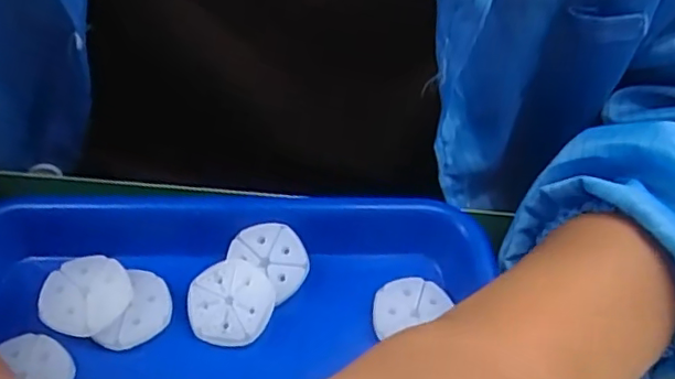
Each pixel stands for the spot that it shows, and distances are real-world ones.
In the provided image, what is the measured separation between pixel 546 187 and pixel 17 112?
27.6cm

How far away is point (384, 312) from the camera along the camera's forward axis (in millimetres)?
287

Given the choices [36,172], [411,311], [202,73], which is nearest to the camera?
[411,311]

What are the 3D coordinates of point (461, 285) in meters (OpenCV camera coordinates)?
(0.059, 0.046, 0.294)

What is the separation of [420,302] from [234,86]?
155mm

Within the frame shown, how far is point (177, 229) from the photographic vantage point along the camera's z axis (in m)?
0.338

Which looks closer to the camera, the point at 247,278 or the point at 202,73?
the point at 247,278

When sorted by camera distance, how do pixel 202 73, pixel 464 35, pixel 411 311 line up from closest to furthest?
pixel 464 35 → pixel 411 311 → pixel 202 73

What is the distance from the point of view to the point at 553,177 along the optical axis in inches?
10.57

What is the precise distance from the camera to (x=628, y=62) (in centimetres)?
28.8

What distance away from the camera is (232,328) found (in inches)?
10.78

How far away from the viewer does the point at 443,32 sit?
0.272 metres

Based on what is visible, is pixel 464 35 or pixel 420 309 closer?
pixel 464 35

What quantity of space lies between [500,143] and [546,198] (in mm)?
73

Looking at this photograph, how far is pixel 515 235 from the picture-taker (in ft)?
0.924

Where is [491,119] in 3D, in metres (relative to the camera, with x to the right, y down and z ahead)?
(0.080, -0.036, 0.324)

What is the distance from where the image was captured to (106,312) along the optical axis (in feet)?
0.888

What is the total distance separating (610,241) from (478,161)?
0.111 m

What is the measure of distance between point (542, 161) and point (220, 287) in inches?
7.93

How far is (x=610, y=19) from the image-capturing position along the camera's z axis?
0.887ft

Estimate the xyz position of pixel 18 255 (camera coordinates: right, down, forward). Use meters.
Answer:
(-0.154, 0.032, 0.299)

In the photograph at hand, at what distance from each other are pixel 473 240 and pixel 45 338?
197 mm
